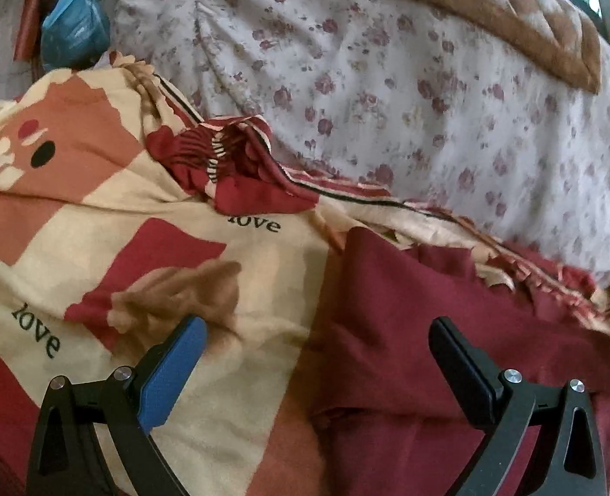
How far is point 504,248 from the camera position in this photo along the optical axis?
294 mm

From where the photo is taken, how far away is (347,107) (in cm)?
30.2

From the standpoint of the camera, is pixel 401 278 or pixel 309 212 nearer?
pixel 401 278

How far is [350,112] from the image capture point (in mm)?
302

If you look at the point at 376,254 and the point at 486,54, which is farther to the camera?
the point at 486,54

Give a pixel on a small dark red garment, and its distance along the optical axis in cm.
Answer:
(408,338), 16.2 cm

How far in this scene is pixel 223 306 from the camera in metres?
0.174

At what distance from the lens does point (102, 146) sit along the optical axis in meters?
0.216

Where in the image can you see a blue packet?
(74, 21)

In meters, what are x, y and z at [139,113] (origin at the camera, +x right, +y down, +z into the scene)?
(-0.207, -0.165, 0.259)

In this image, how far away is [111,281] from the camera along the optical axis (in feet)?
0.588

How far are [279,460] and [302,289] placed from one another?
129 millimetres

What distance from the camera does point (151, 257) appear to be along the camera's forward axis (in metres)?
0.209

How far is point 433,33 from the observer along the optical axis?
0.819ft

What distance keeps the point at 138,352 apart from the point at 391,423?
0.164 m

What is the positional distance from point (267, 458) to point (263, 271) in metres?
0.139

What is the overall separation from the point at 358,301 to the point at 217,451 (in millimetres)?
125

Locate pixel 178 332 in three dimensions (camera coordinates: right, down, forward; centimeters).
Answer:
(-4.9, 3.3, 9.3)

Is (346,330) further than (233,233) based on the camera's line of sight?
No
